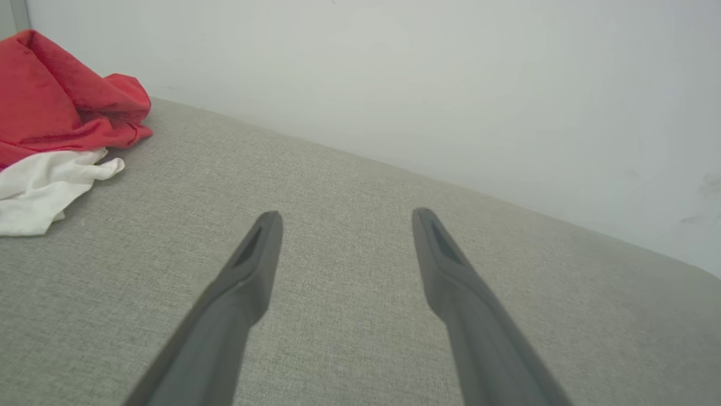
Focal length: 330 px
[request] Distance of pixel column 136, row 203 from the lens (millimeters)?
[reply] It's 269 mm away.
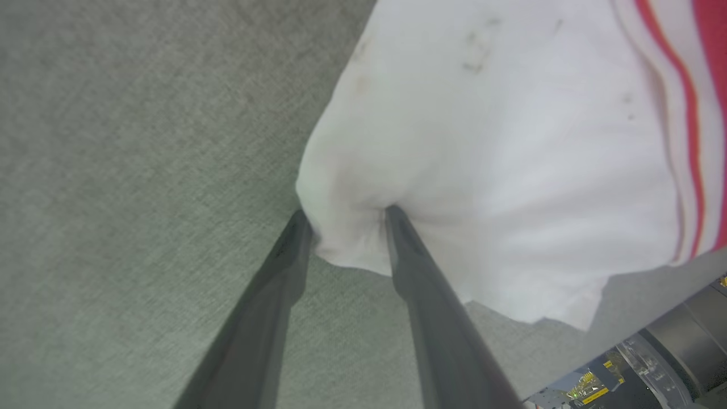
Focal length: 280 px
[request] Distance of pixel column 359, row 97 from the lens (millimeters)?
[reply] It's 80 mm away.
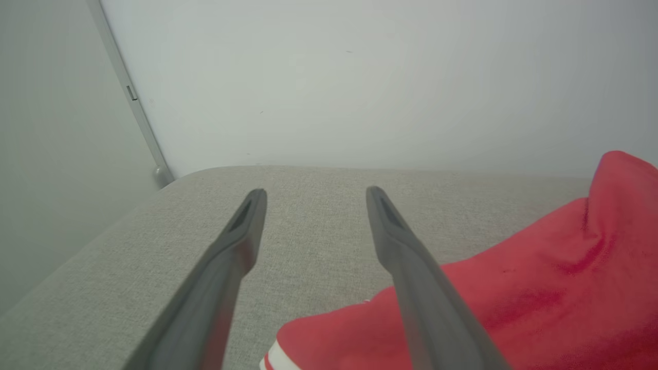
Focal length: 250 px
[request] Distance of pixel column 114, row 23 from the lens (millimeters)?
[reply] It's 547 mm away.
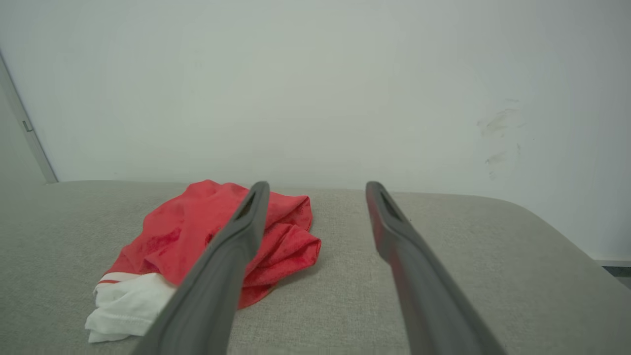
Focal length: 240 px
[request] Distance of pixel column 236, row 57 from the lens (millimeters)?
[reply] It's 581 mm away.
